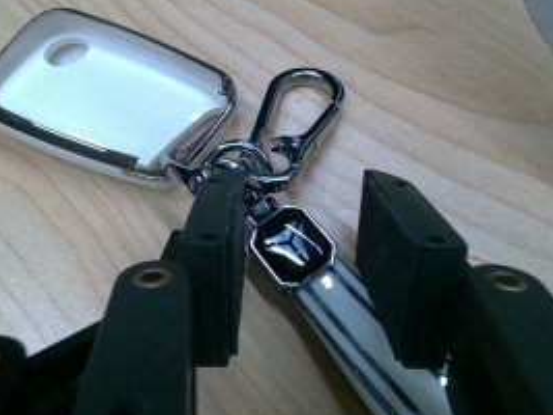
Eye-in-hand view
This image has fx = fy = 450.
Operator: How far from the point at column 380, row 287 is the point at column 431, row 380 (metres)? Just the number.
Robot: 0.019
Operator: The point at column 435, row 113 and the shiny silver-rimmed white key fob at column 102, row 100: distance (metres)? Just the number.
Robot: 0.094
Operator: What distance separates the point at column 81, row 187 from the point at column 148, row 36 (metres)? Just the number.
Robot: 0.057
